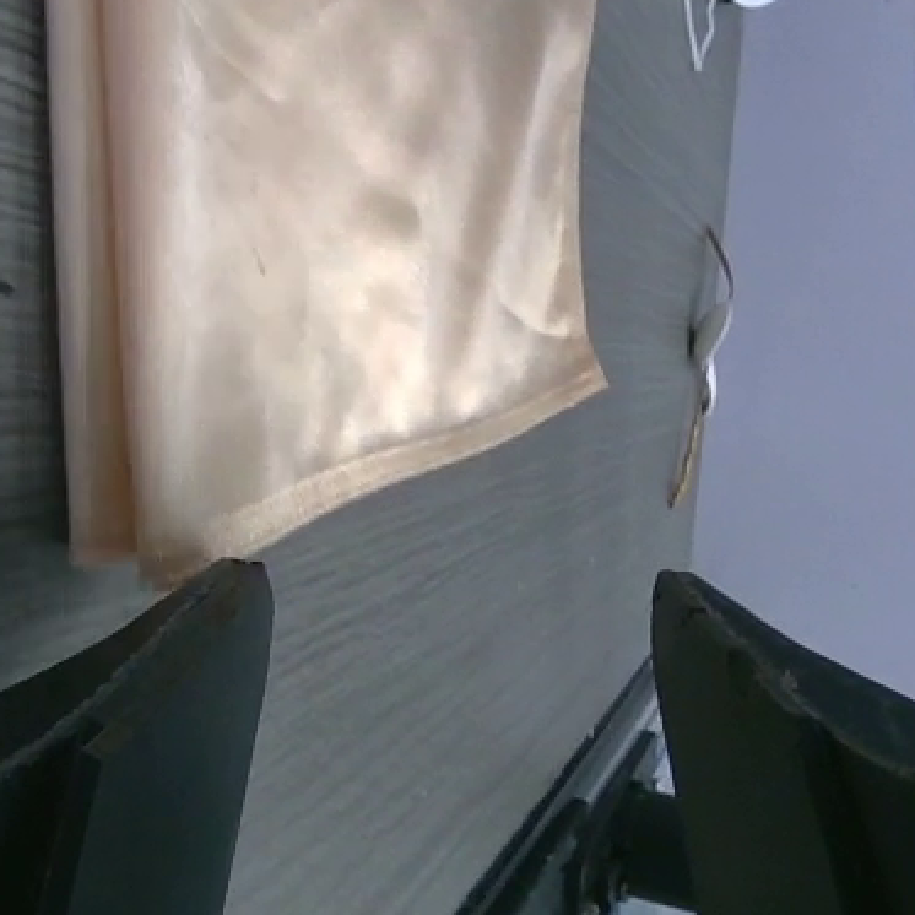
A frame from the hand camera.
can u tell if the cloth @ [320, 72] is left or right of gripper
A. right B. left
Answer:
B
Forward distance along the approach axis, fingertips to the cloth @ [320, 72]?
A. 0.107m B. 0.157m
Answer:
A
